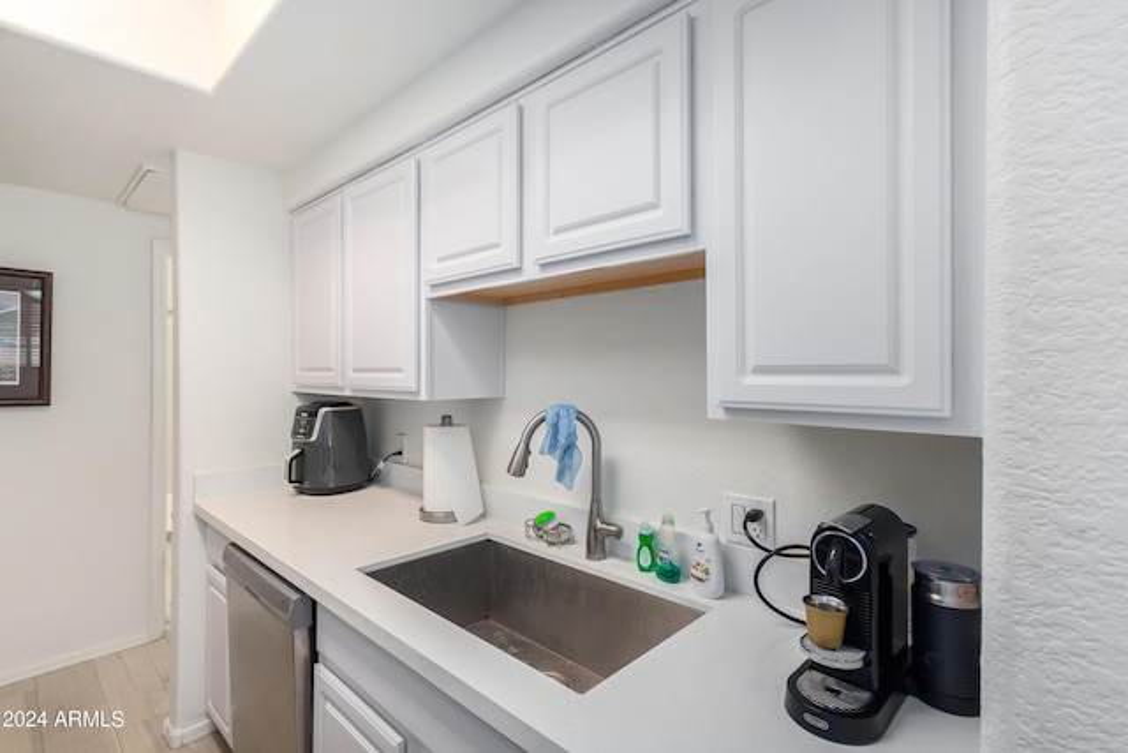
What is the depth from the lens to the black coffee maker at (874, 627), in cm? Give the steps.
Edge pixels: (877, 503), (837, 743)
Physical size across the line of sight ≈ 34.9 cm
Size in pixels = √((877 - 837)² + (743 - 503)²) = 243 px
Focal length ≈ 560 px
Distance = focal length · physical size / size in pixels = 560 · 34.9 / 243 = 80.4 cm
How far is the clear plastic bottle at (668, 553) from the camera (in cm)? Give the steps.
Edge pixels: (666, 513), (669, 583)
Physical size across the line of sight ≈ 16.3 cm
Size in pixels = √((669 - 666)² + (583 - 513)²) = 70 px
Distance = focal length · physical size / size in pixels = 560 · 16.3 / 70 = 130.4 cm
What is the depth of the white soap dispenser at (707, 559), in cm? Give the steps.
Edge pixels: (707, 508), (707, 598)
Physical size across the line of sight ≈ 19.3 cm
Size in pixels = 598 - 508 = 90 px
Distance = focal length · physical size / size in pixels = 560 · 19.3 / 90 = 120.1 cm
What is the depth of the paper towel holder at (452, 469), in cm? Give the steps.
Edge pixels: (449, 414), (443, 523)
Physical size across the line of sight ≈ 34.5 cm
Size in pixels = √((449 - 443)² + (523 - 414)²) = 109 px
Distance = focal length · physical size / size in pixels = 560 · 34.5 / 109 = 177.2 cm
